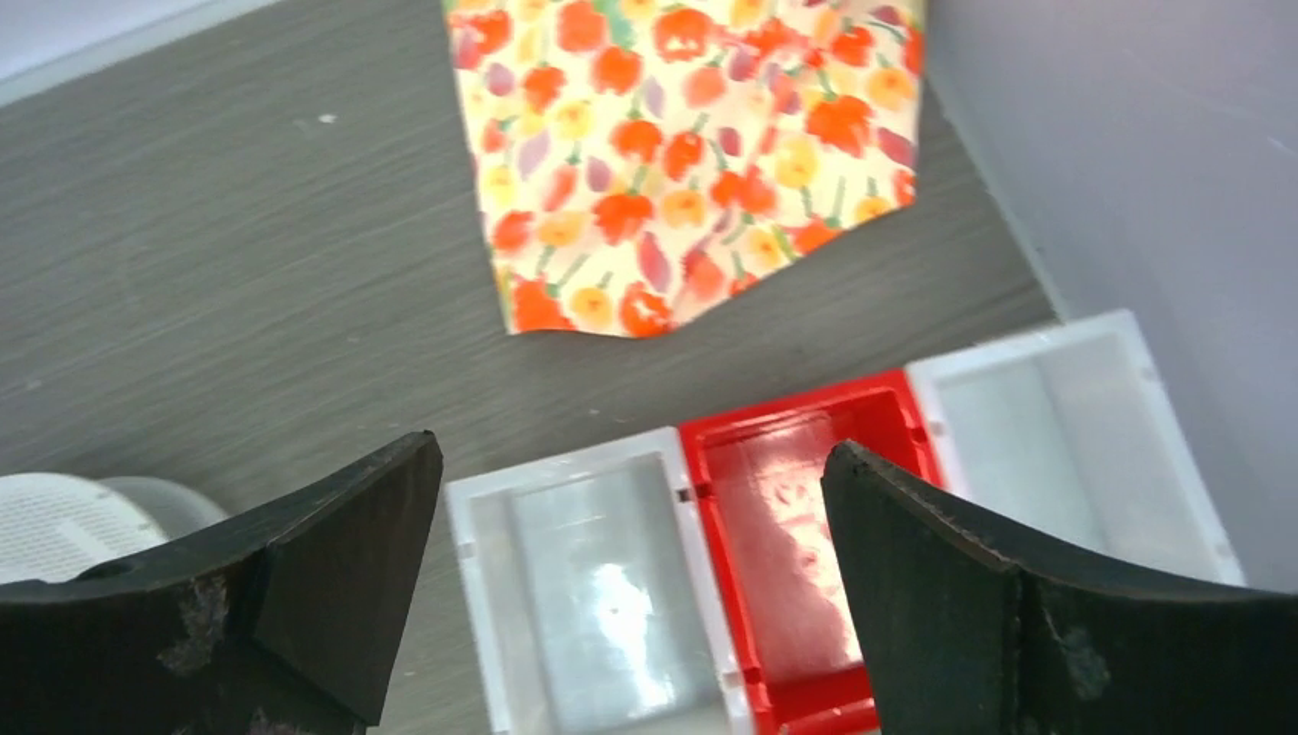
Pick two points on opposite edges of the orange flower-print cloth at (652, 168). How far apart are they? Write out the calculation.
Actual size ≈ 28.0 cm
Edge pixels: (476, 168), (913, 168)
Apparent size = 913 - 476 = 437 px
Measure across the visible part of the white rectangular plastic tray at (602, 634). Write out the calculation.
Actual size ≈ 12.1 cm
Edge pixels: (475, 638), (714, 578)
Apparent size = sqrt((714 - 475)^2 + (638 - 578)^2) = 246 px
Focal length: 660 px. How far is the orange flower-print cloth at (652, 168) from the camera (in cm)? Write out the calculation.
Depth = focal length * actual size / apparent size = 660 * 28.0 / 437 = 42.3 cm
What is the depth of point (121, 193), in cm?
45.6
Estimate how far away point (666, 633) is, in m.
0.389
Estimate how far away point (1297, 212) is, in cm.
30.1
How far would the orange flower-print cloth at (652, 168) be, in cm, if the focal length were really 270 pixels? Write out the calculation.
Depth = focal length * actual size / apparent size = 270 * 28.0 / 437 = 17.3 cm
